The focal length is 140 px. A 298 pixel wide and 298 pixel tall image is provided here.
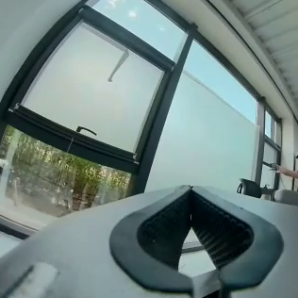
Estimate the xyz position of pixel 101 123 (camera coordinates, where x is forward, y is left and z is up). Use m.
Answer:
(0.905, 0.303, 0.148)

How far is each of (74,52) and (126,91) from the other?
445mm

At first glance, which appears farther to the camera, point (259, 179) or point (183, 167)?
point (259, 179)

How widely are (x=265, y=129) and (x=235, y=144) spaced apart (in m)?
0.819

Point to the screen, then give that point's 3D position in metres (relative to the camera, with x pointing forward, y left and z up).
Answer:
(88, 91), at (0.857, 0.399, 0.340)

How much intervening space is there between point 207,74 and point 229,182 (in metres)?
1.222

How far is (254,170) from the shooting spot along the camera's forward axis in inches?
63.49

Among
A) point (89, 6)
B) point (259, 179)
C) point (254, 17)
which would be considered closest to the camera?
point (89, 6)

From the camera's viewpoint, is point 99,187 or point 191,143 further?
point 191,143

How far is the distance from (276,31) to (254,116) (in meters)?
1.260

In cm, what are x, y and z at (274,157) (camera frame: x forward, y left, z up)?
(187.9, -209.6, -27.2)

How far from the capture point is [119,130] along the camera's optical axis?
952 millimetres

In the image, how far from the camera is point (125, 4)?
890 mm

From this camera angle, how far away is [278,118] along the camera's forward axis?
2027 mm

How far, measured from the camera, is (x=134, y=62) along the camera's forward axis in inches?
37.57

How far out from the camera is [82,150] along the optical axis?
81.6 cm

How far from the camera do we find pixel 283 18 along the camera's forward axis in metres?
0.633

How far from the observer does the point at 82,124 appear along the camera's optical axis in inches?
33.89
